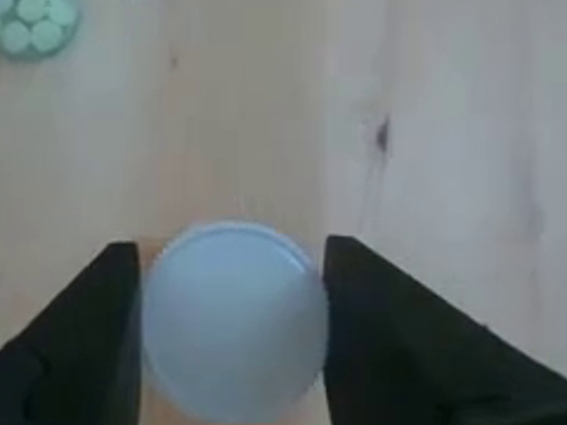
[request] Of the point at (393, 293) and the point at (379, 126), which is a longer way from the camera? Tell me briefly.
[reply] The point at (379, 126).
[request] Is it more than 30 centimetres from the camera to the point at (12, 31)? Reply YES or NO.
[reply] NO
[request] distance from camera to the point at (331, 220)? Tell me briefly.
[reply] Its depth is about 17.3 centimetres.
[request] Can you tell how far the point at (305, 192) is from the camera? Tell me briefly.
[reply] It's 17.3 centimetres away.
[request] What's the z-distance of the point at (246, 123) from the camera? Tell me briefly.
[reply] 17.2 centimetres, roughly.
